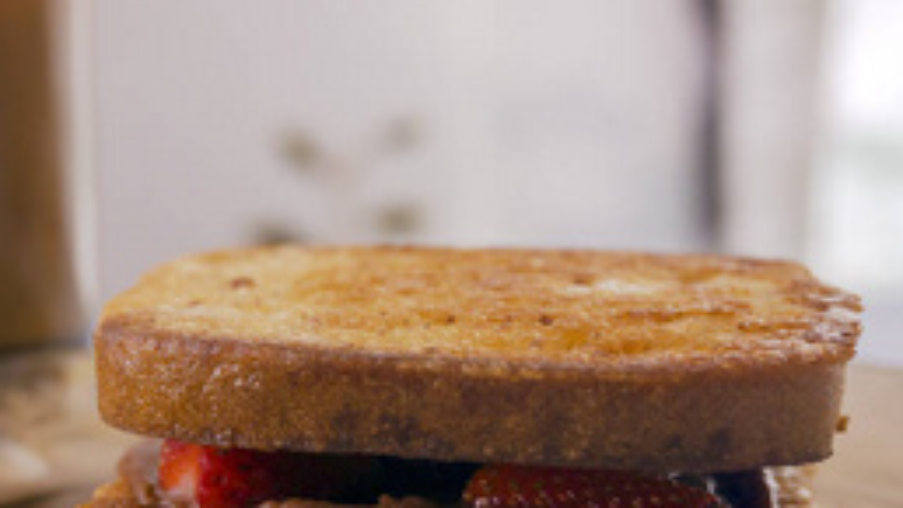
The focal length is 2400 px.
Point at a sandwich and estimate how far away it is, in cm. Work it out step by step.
Pixel: (467, 436)
Opposite edges: (110, 422), (838, 429)
Size in the image = √((838 - 110)² + (429 - 422)²) = 728 px
True size ≈ 10.2 cm
Depth = focal length · true size / size in the image = 2400 · 10.2 / 728 = 33.6 cm
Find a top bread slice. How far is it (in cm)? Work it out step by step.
Pixel: (481, 359)
Opposite edges: (96, 345), (845, 366)
Size in the image = √((845 - 96)² + (366 - 345)²) = 749 px
True size ≈ 10.7 cm
Depth = focal length · true size / size in the image = 2400 · 10.7 / 749 = 34.3 cm
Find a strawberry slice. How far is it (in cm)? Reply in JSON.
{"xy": [603, 499], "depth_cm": 33.4}
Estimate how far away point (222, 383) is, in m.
0.343
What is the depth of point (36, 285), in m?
0.481
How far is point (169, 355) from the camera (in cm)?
34.9
